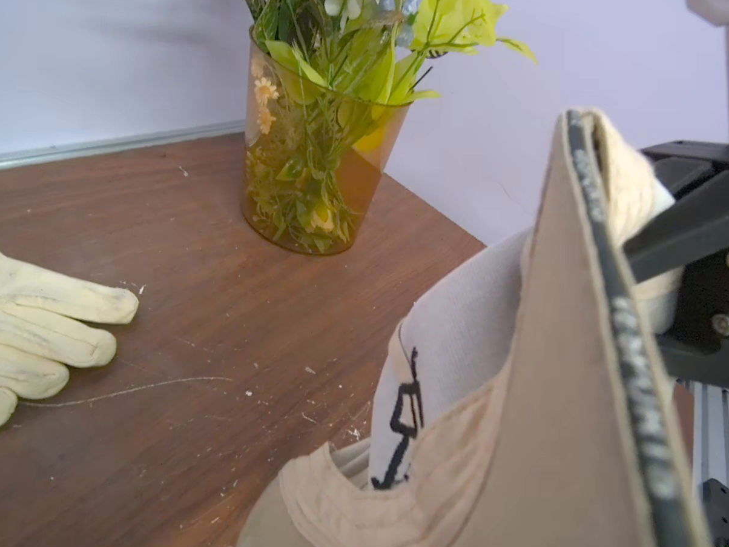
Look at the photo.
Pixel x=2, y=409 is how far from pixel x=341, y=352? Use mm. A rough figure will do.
That's roughly 242mm.

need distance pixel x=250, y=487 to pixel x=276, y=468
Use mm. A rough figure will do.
My estimate is 22mm.

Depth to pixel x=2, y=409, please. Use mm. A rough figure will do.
Around 244mm.

